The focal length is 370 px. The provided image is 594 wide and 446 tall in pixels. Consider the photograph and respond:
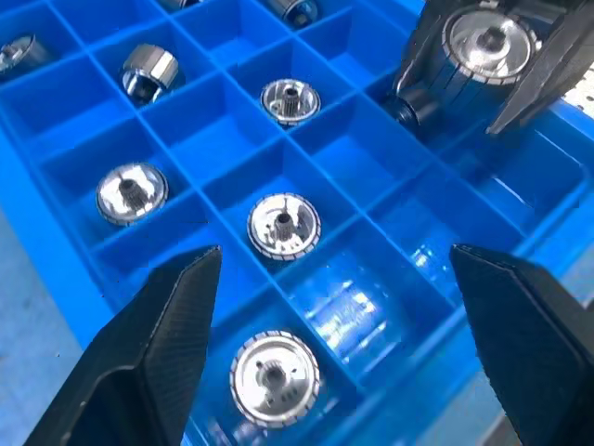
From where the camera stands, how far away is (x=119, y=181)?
0.18m

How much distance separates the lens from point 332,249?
0.581 ft

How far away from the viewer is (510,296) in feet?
0.24

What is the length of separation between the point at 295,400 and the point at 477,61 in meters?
0.15

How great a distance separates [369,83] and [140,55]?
132 mm

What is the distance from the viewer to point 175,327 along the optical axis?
0.07 m

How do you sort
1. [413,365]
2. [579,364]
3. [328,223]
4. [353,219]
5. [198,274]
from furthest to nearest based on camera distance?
[328,223]
[353,219]
[413,365]
[198,274]
[579,364]

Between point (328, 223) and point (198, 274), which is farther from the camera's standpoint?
point (328, 223)

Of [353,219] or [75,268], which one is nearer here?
[75,268]

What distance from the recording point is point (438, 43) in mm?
141

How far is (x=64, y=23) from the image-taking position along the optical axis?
216mm

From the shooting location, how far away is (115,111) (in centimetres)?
22.4

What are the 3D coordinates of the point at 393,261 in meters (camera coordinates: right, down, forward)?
(0.044, 0.017, 0.167)

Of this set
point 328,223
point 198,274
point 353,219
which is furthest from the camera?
point 328,223

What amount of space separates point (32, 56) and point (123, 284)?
0.15 metres

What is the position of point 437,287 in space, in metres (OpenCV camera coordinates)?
(0.059, 0.027, 0.152)

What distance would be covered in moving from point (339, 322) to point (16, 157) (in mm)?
163

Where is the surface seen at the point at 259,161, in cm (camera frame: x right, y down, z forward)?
(-2.0, -3.2, 18.6)

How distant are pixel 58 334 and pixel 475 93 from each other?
0.701 ft

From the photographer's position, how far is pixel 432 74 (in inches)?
5.78

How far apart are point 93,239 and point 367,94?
6.37 inches

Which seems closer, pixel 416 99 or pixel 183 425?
pixel 183 425

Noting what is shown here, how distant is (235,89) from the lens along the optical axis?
0.659 ft
